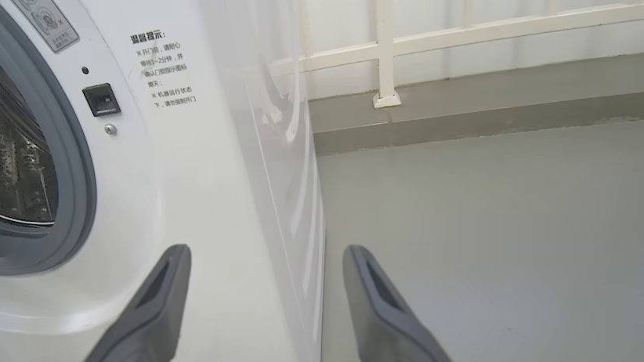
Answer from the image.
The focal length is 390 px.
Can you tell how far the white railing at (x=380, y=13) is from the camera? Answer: 35.9 inches
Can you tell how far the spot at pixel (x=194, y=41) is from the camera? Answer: 8.2 inches
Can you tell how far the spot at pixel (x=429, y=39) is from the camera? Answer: 37.7 inches
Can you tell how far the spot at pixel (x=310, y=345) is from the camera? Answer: 17.7 inches
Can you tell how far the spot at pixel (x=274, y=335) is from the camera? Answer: 13.7 inches
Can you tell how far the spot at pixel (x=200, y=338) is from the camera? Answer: 14.0 inches
